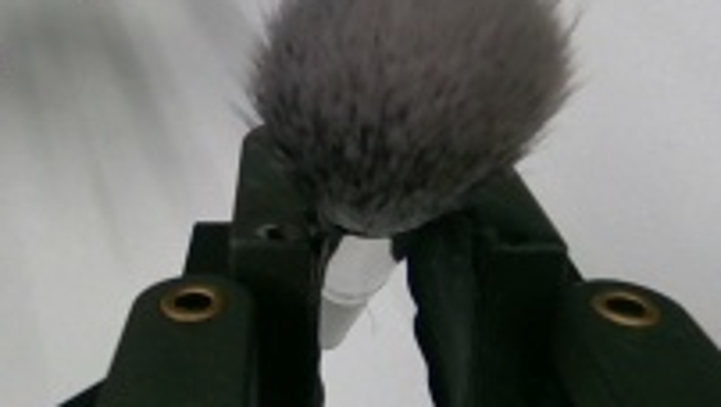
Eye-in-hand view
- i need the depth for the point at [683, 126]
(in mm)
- The depth is 283 mm.
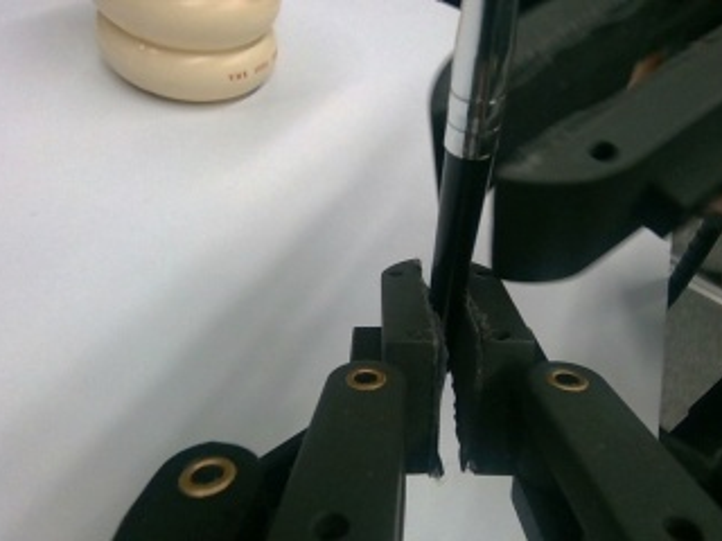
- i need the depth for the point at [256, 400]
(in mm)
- The depth is 199 mm.
